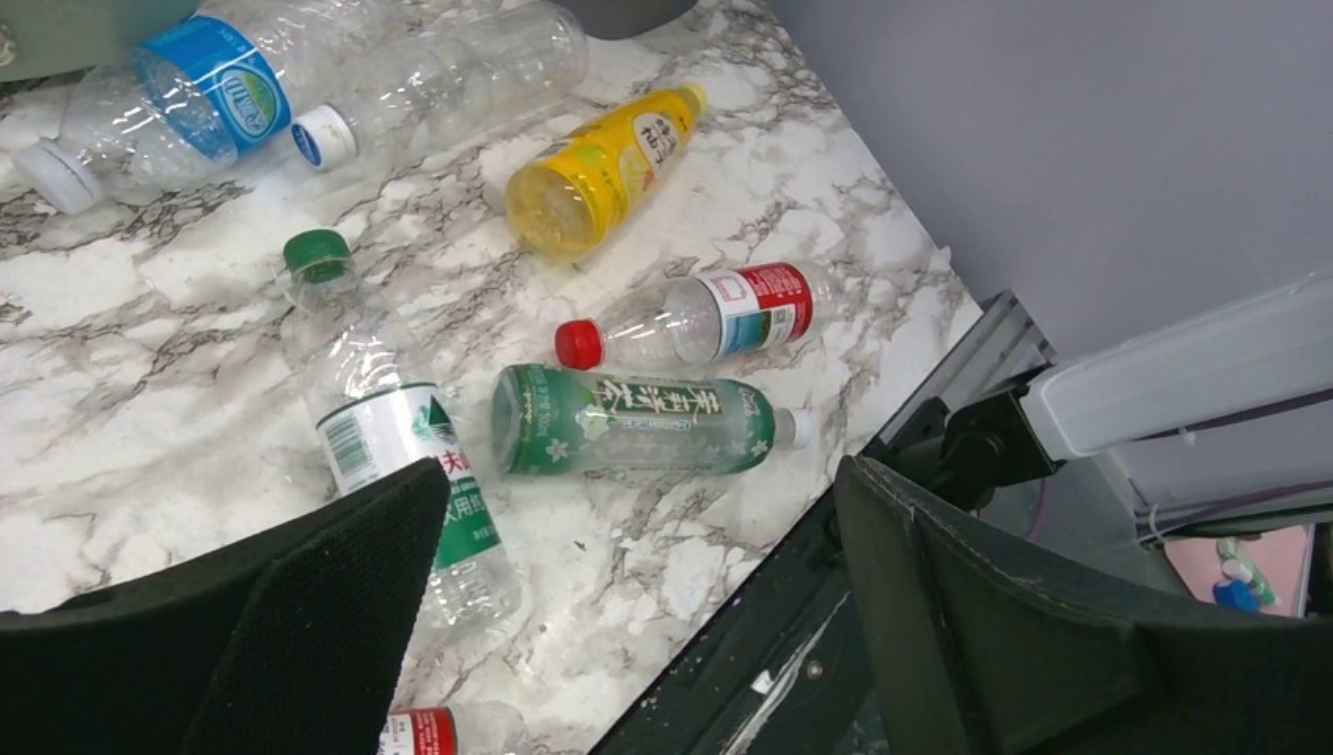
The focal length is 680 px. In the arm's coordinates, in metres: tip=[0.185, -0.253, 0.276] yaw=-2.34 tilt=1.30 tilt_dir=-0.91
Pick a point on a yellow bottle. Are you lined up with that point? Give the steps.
Yellow bottle: pixel (576, 189)
Spot straight below the gripper: (422, 588)
Error right in the picture ≈ 0.048 m
Error up in the picture ≈ 0.231 m
Picture right, in the arm's axes = (cos(yaw), sin(yaw)) = (cos(-2.34), sin(-2.34)) = (-0.696, -0.718)
Picture up, in the arm's axes = (-sin(yaw), cos(yaw)) = (0.718, -0.696)
Move = error right * picture right + error up * picture up = 0.048 * (-0.696, -0.718) + 0.231 * (0.718, -0.696) = (0.132, -0.195) m
New position = tip + move = (0.185, -0.253) + (0.132, -0.195) = (0.317, -0.448) m
Distance to move = sqrt(0.132^2 + (-0.195)^2) = 0.235 m
Lined up (within 0.02 m)? 0.235 >= 0.02, so no
